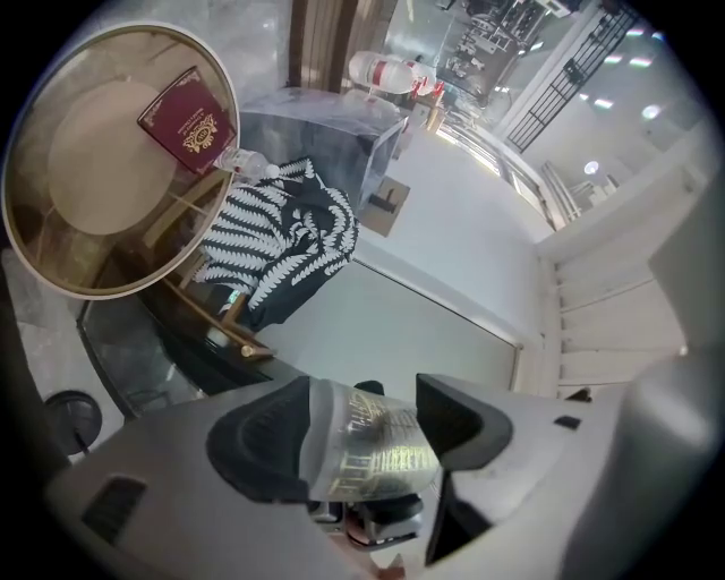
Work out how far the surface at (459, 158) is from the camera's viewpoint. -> 179.0 centimetres
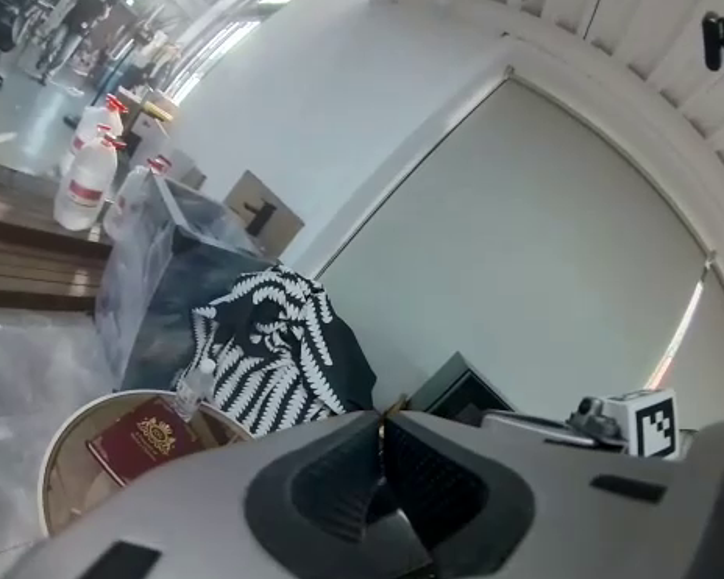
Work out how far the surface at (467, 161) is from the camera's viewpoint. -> 107.7 centimetres
